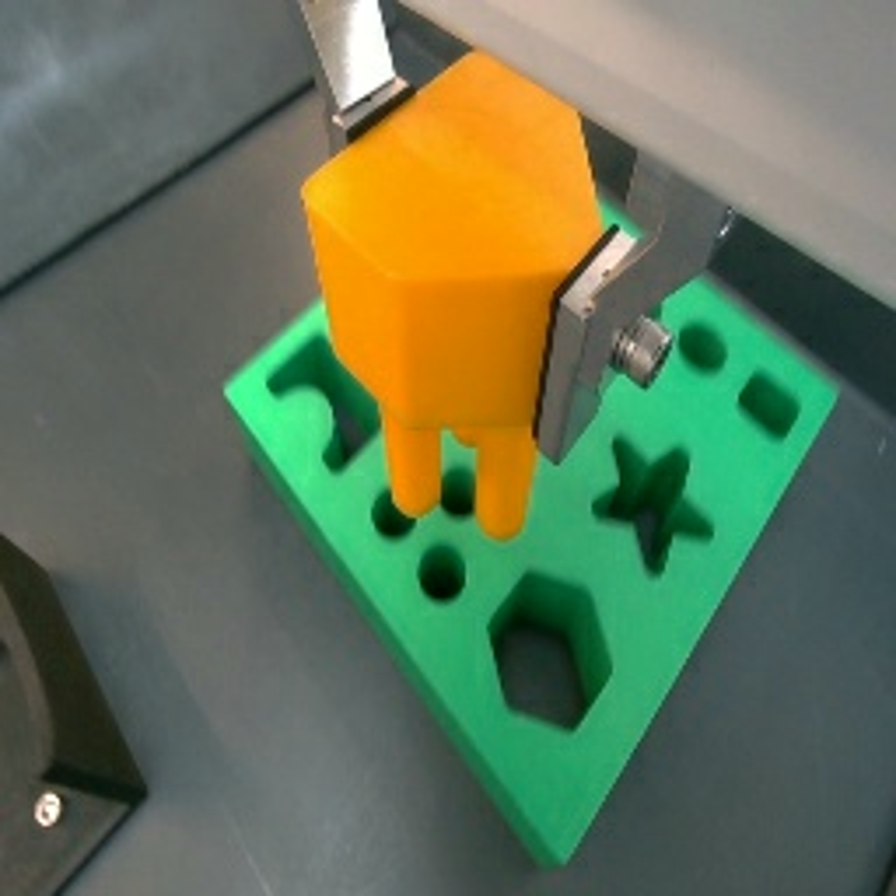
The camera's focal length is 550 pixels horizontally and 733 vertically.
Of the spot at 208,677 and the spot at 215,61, the spot at 215,61 is higher.
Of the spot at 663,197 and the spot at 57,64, the spot at 663,197 is higher.
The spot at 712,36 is 246 mm above the tabletop.
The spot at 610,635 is 49 mm above the tabletop.
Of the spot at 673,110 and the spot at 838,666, the spot at 673,110 is higher.
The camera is 280 mm above the tabletop.
